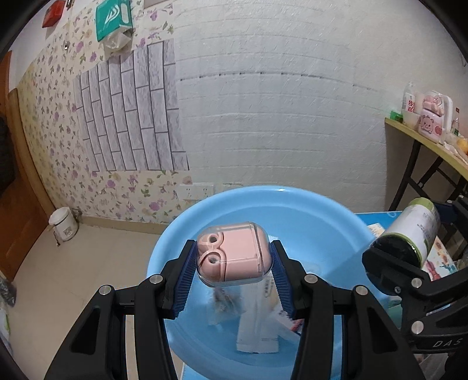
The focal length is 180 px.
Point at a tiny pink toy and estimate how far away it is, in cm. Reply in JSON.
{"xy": [233, 255], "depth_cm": 9.9}
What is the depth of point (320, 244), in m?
0.24
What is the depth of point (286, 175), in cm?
76.8
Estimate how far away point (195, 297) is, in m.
0.20
